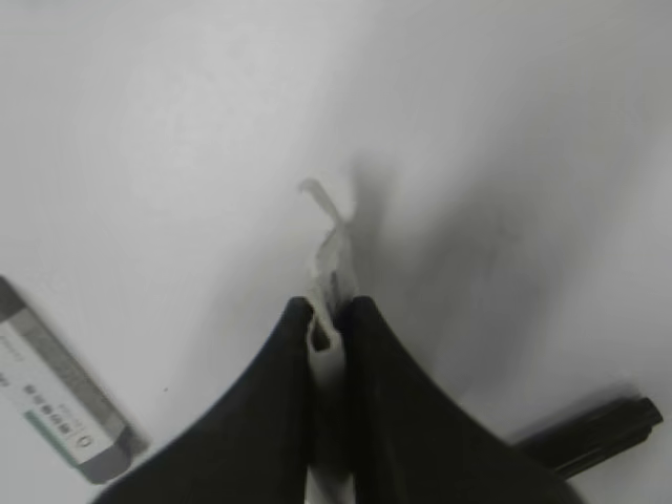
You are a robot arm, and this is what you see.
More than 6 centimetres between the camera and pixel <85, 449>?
yes

